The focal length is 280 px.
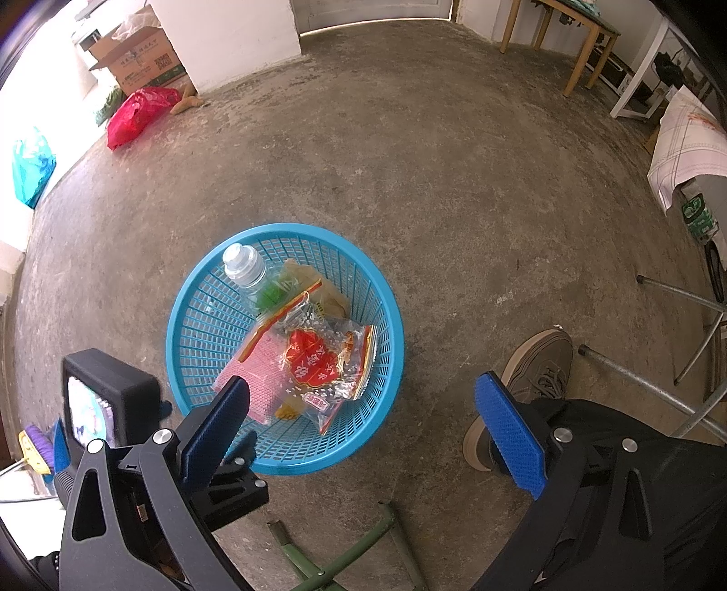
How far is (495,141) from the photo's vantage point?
56.3cm

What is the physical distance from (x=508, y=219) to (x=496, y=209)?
0.03 metres

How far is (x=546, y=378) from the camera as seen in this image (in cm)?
40.2

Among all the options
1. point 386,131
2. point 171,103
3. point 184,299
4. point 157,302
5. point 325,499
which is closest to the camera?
point 184,299

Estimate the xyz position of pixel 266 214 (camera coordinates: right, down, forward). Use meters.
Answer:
(-0.196, -0.174, 0.532)

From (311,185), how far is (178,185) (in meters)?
0.38

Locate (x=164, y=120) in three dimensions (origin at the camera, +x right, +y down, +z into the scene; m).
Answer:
(-0.715, -0.649, 0.664)

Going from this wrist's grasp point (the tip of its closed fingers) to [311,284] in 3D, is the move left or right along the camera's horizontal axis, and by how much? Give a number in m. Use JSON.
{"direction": "left", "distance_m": 0.062}

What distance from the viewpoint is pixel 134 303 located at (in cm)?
50.4

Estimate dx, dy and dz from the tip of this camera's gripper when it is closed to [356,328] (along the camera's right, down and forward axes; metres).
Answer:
(-0.008, -0.003, 0.191)

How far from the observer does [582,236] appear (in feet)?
1.63

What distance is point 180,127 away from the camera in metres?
0.64

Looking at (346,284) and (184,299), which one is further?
(346,284)

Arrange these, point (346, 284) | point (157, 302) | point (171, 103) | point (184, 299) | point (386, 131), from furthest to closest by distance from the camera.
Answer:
1. point (171, 103)
2. point (386, 131)
3. point (157, 302)
4. point (346, 284)
5. point (184, 299)

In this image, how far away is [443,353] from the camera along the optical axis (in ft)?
1.49

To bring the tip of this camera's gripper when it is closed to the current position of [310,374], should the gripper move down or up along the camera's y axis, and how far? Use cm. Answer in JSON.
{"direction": "down", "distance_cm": 4.9}

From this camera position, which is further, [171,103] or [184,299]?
[171,103]

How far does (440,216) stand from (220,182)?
507 mm

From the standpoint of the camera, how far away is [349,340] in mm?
320

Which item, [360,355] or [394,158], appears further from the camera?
[394,158]

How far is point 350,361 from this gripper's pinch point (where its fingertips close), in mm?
183

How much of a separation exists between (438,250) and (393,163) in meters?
0.22

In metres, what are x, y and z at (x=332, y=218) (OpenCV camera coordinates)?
(-0.056, -0.157, 0.521)

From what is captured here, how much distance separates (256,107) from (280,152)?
0.812 feet

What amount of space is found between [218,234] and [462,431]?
610mm

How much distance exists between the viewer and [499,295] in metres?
0.47

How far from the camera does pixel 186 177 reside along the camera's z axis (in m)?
0.58
